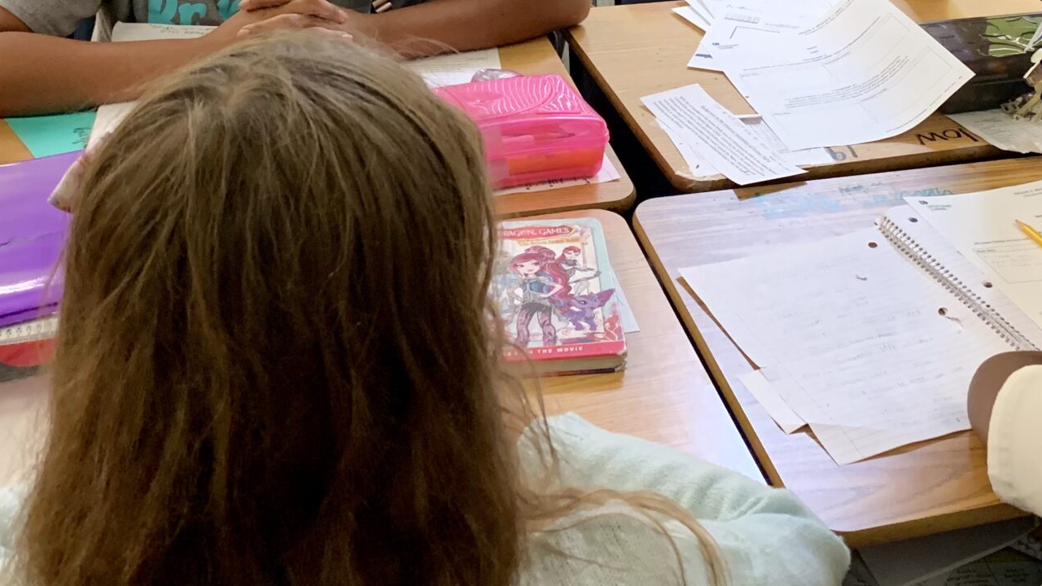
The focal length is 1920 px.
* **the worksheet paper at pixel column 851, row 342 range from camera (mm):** 1540
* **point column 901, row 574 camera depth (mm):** 1440
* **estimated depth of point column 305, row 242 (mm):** 1095
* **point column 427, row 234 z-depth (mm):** 1128
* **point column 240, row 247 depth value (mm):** 1088
